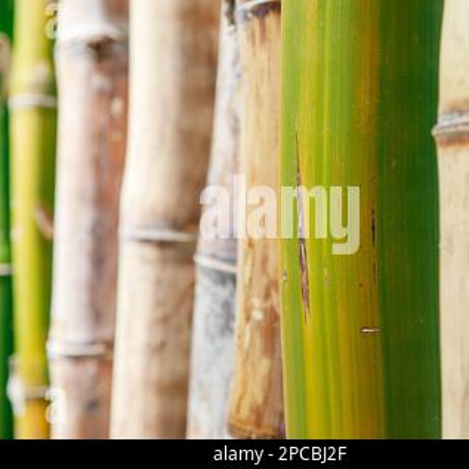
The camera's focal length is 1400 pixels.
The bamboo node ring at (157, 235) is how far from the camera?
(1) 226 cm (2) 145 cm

2

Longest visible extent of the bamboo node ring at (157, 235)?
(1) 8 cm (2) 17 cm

1

